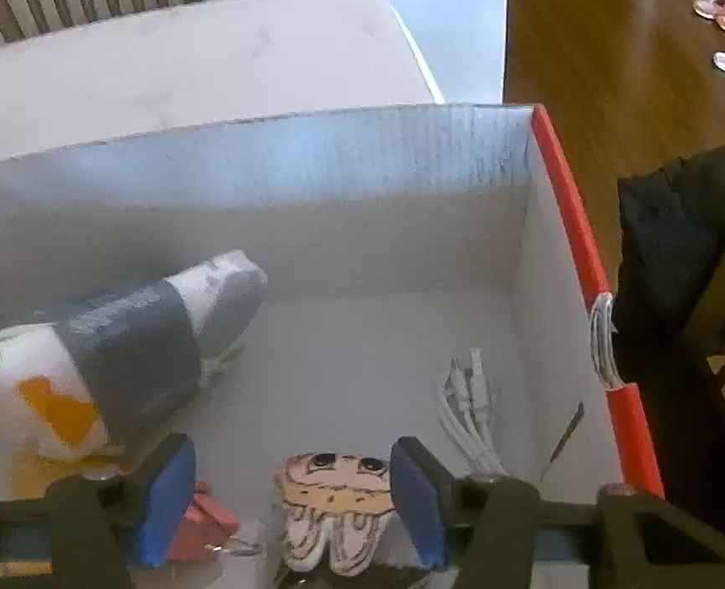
Q1. what is distance of the pink binder clip at pixel (207, 520) to the camera
Report lengths in cm. Return JSON.
A1. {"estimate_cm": 21.5}

Q2. Figure out whether the spot at pixel (118, 76) or the cartoon-face charm at pixel (333, 503) is nearer the camera. Return JSON.
A2. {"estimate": "cartoon-face charm at pixel (333, 503)"}

Q3. I'd like to know which is nearer the camera: the spot at pixel (640, 114) or the tissue pack at pixel (123, 360). Return JSON.
A3. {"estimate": "tissue pack at pixel (123, 360)"}

Q4. Is the spot at pixel (639, 262) at a shallower depth than the spot at pixel (264, 543)? Return JSON.
A4. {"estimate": false}

Q5. What depth does the camera see the spot at pixel (521, 379) at (cm)? Return JSON.
A5. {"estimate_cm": 26.8}

Q6. Let me know the depth of the spot at pixel (516, 534). Report lengths in cm. Return JSON.
A6. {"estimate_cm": 7.9}

Q7. Not the pixel distance, the real one: how far is the cartoon-face charm at pixel (333, 503) from the spot at pixel (516, 534) (cm)? Return JSON.
A7. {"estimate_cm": 14.0}

Q8. Need depth of the spot at pixel (360, 581) from the camera. Report lengths in cm. Return JSON.
A8. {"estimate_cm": 19.7}

